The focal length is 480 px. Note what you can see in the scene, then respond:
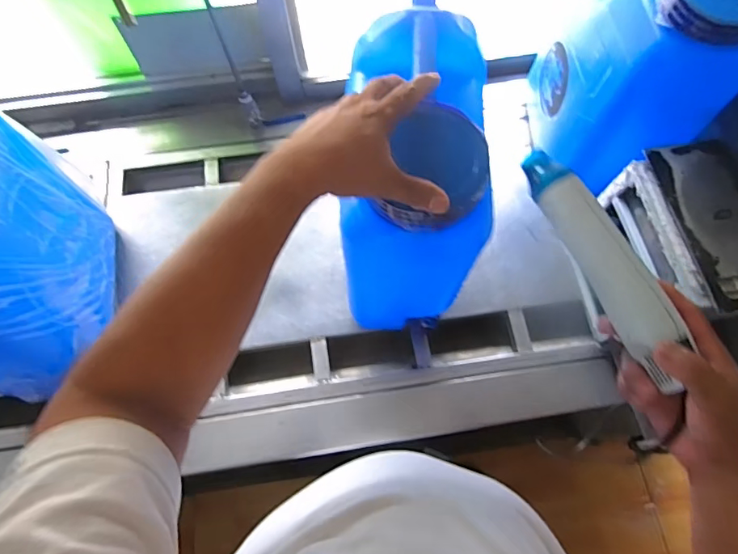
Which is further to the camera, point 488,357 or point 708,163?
point 488,357

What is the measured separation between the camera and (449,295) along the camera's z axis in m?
0.687

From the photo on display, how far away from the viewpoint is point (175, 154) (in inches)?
39.84

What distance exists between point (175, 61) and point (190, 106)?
9.3 centimetres

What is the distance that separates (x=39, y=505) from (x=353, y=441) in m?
0.641

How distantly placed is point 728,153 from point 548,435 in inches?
39.24

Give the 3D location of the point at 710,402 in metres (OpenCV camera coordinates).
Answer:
(0.240, 0.087, 0.341)

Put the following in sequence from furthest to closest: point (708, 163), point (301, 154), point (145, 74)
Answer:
point (145, 74) > point (708, 163) > point (301, 154)

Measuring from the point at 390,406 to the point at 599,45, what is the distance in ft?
2.115

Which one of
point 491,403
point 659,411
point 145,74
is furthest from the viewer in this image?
point 145,74

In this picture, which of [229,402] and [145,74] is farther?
[145,74]

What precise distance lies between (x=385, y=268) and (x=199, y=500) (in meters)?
1.055

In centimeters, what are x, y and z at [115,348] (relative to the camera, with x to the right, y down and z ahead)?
(-16.0, 4.5, 30.7)

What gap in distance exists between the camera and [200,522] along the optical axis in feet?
4.349

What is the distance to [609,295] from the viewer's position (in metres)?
0.390

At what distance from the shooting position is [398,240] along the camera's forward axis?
1.712 ft

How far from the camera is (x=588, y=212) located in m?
0.392

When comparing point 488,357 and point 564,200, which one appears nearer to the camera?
point 564,200

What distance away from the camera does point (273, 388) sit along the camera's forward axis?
83.0 cm

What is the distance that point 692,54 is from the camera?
584 millimetres

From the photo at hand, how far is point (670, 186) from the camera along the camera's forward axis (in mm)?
646

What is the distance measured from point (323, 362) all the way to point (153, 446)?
1.745 feet

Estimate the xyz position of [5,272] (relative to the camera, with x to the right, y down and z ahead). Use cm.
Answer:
(-43.1, -0.6, 57.4)
